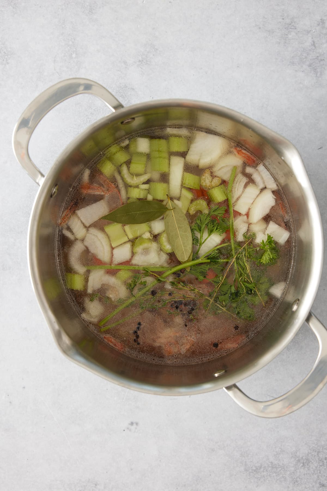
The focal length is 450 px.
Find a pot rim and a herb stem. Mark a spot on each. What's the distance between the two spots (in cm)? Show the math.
Pot rim: at (302, 305), depth: about 39.2 cm
Herb stem: at (150, 286), depth: about 42.1 cm
Gap in the image plane: about 13.3 cm
Depth gap = 42.1 - 39.2 = 2.9 cm
Total distance = sqrt(gap in the image plane^2 + depth gap^2) = sqrt(13.3^2 + 2.9^2) = 13.6 cm
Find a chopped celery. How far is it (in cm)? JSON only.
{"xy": [159, 155], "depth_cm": 42.9}
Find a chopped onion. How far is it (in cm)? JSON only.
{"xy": [206, 149], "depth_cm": 42.9}
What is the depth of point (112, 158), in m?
0.434
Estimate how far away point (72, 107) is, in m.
0.449
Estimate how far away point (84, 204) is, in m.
0.433
